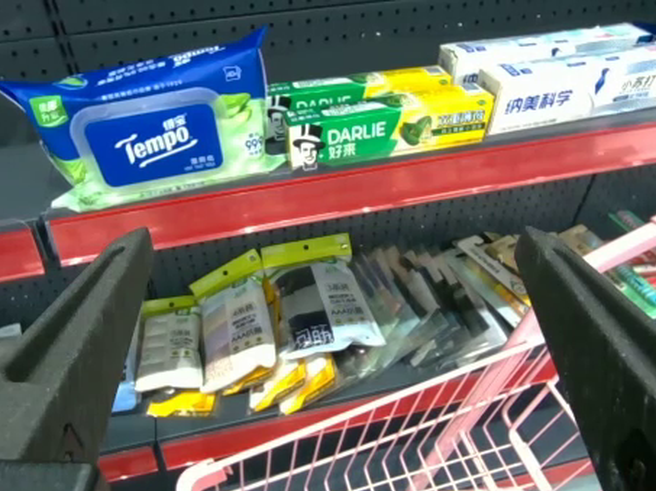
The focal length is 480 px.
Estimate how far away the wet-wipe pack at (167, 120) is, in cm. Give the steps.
True size ≈ 17.4 cm
Endpoints: (43, 145), (264, 102)
Size in pixels = sqrt((264 - 43)^2 + (145 - 102)^2) = 225 px
Distance = focal length * true size / size in pixels = 480 * 17.4 / 225 = 37.1 cm
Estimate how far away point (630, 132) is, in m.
0.488
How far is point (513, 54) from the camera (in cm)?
48.4
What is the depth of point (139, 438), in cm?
70.4
